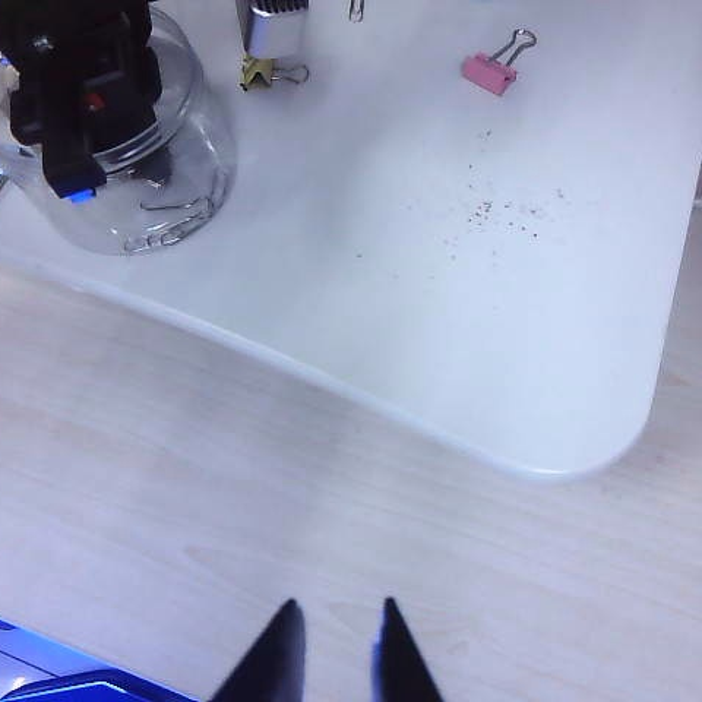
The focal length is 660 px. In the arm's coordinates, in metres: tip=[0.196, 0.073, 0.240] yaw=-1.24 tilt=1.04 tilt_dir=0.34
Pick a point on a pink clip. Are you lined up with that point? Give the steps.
Pink clip: at (481, 69)
Where the gripper would land if lowered vertically: (397, 675)
Error right in the image ≈ 0.040 m
Error up in the image ≈ 0.293 m
Image right, in the arm's axes = (cos(yaw), sin(yaw)) = (cos(-1.24), sin(-1.24)) = (0.325, -0.946)
Image up, in the arm's axes = (-sin(yaw), cos(yaw)) = (0.946, 0.325)
Move = error right * image right + error up * image up = 0.040 * (0.325, -0.946) + 0.293 * (0.946, 0.325) = (0.290, 0.057) m
New position = tip + move = (0.196, 0.073) + (0.290, 0.057) = (0.486, 0.130) m
Distance to move = sqrt(0.290^2 + 0.057^2) = 0.296 m
Lined up (within 0.02 m)? 0.296 >= 0.02, so no
